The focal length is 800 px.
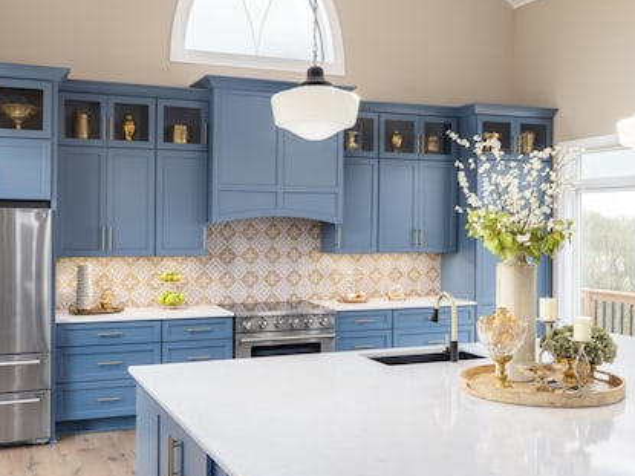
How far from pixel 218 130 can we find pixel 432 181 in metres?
1.97

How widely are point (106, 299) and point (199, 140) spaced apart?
4.49 ft

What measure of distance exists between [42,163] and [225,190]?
1335 mm

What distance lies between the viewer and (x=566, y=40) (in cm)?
674

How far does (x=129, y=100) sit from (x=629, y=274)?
13.2 feet

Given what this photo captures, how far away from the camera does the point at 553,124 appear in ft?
22.7

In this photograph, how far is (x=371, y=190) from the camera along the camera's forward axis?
6.61 metres

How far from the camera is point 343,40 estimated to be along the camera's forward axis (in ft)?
22.3

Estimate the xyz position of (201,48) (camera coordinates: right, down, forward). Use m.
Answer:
(-0.93, -1.52, 6.36)

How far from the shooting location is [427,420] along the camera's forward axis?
2.62 m

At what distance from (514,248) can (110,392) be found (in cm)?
337

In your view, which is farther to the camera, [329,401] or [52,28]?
[52,28]

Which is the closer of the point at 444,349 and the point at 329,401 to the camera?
the point at 329,401

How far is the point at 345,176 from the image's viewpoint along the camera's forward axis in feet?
21.4

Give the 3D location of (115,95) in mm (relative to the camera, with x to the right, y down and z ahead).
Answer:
(-1463, -1030, 5749)

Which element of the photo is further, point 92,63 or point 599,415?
point 92,63

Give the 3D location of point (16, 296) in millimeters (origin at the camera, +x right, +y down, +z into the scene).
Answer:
(-1952, 376, 5151)

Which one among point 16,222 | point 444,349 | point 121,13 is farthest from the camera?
point 121,13

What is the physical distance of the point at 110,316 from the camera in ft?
18.4

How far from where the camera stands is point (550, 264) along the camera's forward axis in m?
6.94

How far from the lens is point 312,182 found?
6197 millimetres

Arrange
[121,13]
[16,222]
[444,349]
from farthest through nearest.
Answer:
[121,13]
[16,222]
[444,349]

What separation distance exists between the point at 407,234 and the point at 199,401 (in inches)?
162
